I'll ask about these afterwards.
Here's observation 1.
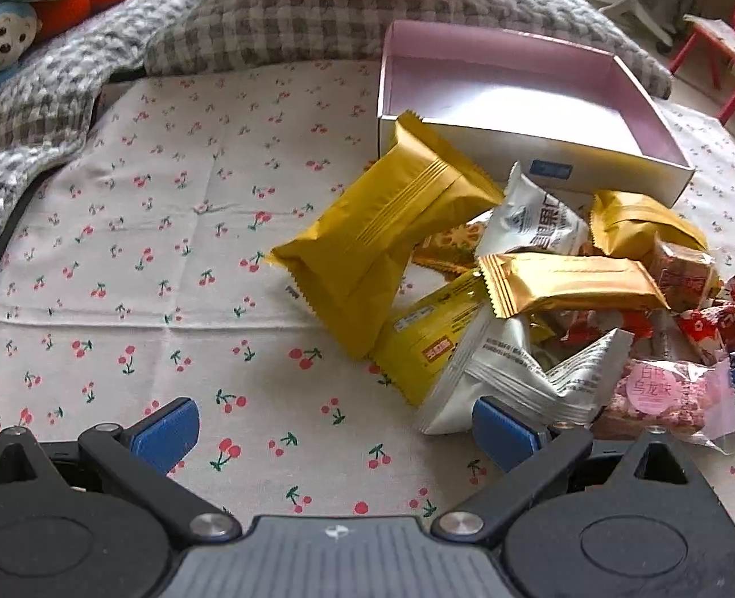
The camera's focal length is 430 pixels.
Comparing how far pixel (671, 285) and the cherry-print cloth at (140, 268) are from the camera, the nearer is pixel (671, 285).
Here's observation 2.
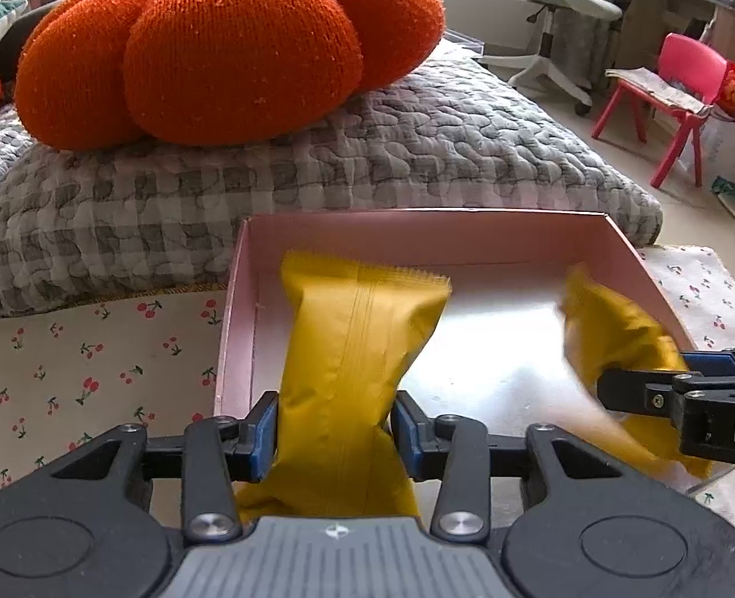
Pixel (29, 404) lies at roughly 19.5 cm from the camera.
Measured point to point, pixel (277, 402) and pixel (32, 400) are 19.2 cm apart.
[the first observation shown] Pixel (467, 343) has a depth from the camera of 19.5 cm.
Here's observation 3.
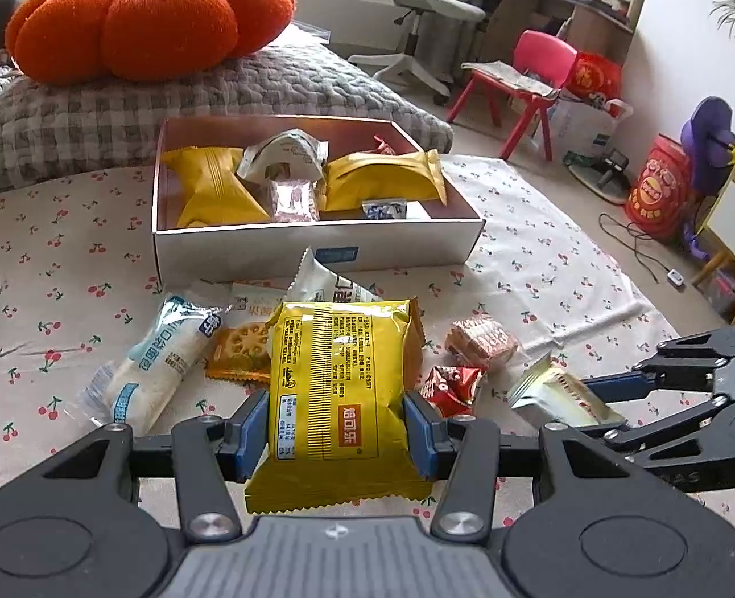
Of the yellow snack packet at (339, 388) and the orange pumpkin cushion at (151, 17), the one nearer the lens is the yellow snack packet.
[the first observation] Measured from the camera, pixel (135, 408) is 21.1 cm away.
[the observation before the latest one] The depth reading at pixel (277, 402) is 13.2 cm.
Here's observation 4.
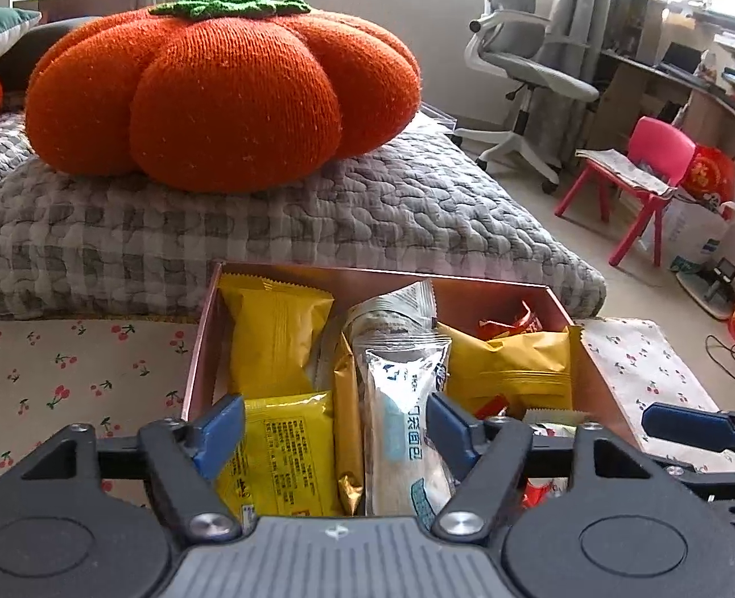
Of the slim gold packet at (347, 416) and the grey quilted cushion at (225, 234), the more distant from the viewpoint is the grey quilted cushion.
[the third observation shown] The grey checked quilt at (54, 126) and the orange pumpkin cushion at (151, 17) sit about 14.5 cm from each other.
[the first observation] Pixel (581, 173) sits 27.4 cm from the camera.
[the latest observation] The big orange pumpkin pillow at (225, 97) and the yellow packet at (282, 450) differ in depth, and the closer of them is the yellow packet.
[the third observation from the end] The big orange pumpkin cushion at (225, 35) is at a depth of 18.3 cm.
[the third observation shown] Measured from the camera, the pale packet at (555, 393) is 24.2 cm away.
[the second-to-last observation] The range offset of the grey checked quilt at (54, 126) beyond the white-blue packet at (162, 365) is 10.3 cm.
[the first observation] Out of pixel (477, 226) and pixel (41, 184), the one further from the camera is pixel (41, 184).
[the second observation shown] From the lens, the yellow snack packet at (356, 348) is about 13.8 cm away.
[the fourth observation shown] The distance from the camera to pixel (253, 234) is 29.0 cm.
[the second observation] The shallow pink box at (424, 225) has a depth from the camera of 26.1 cm.
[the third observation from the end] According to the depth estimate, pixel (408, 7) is 23.4 cm from the camera.
